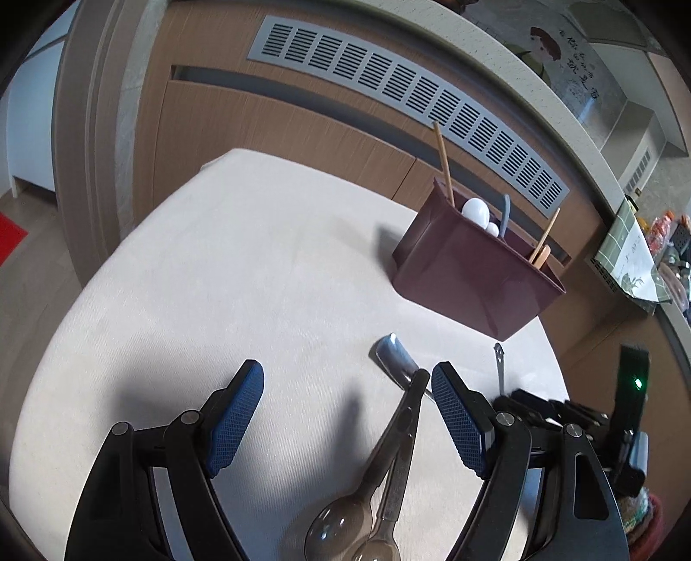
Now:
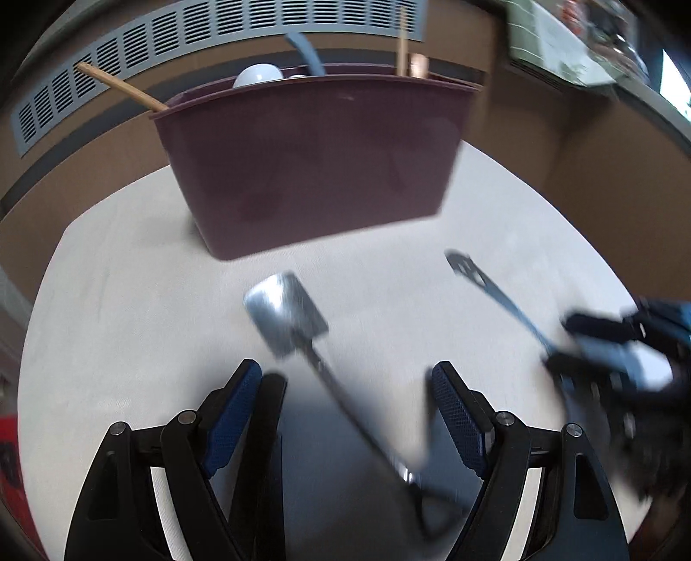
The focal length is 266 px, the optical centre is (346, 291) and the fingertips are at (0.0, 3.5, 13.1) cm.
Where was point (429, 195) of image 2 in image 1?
[503, 335]
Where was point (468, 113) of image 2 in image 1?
[551, 303]
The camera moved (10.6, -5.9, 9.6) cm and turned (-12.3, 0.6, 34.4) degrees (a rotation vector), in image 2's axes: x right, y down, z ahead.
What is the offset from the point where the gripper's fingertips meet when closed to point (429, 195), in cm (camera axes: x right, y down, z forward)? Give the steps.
Match in image 1: (503, 335)
Lens distortion: too large to triangulate
Depth by eye ≈ 17.1 cm
Right of the camera ≈ 5.8 cm
Down from the camera ≈ -6.7 cm
Offset = (right, down, depth) - fingertips = (5.8, -6.7, 17.1) - (0.0, 3.5, 13.1) = (5.8, -10.2, 4.0) cm
Between the fingers? no
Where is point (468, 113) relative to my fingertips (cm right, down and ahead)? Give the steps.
Match in image 1: (551, 303)
Lens distortion: too large to triangulate
Depth by eye ≈ 12.3 cm
Right of the camera ≈ 7.4 cm
Down from the camera ≈ -10.9 cm
Offset = (right, down, depth) - fingertips = (7.4, -10.9, 12.3) - (0.0, 3.5, 13.1) = (7.4, -14.4, -0.8) cm
Between the fingers? no
